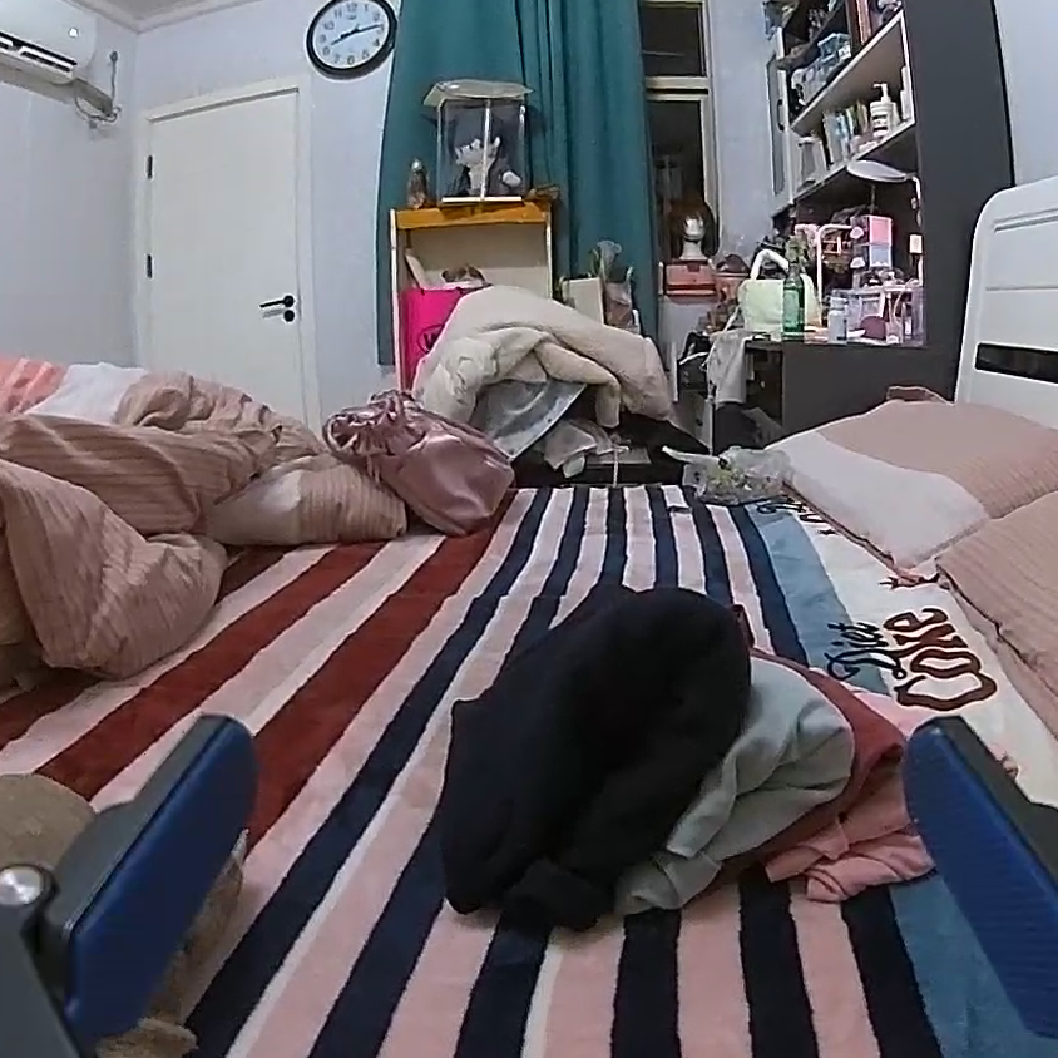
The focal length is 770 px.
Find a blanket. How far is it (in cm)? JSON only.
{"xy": [505, 331], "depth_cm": 191.7}
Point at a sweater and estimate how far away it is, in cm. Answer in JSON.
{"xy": [574, 767], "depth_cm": 40.4}
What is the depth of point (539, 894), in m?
0.376
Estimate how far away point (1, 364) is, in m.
0.978
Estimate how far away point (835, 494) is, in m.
1.175
